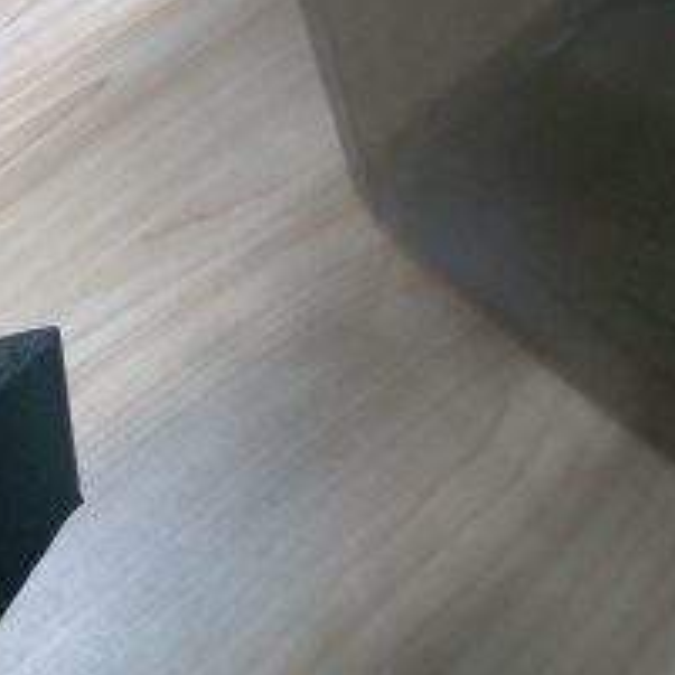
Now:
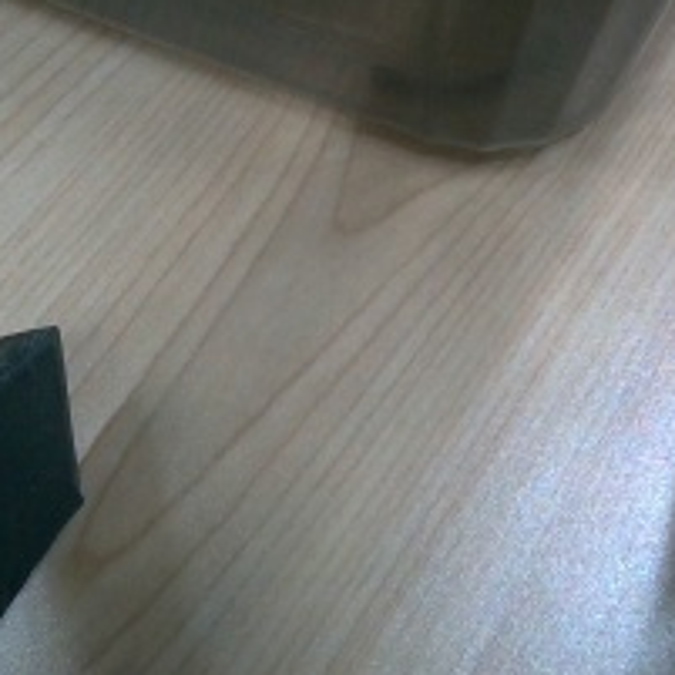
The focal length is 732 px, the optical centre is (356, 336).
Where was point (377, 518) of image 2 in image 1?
out of view
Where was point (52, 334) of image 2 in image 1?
on the gripper
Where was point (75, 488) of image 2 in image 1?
on the gripper
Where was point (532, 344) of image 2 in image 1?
out of view
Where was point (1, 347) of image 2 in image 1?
on the gripper
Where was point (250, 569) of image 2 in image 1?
out of view
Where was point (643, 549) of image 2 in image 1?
out of view
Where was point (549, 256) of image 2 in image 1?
out of view
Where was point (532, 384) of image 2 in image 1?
out of view
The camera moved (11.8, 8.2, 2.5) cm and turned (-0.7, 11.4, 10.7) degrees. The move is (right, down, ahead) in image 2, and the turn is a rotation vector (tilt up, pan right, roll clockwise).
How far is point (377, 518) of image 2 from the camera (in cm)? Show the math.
In image 1: out of view, so can't triangulate
Depth by eye ≈ 9.5 cm
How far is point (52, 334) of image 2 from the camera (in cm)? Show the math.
In image 1: it moves with the camera, so can't triangulate
Depth by eye ≈ 8.1 cm
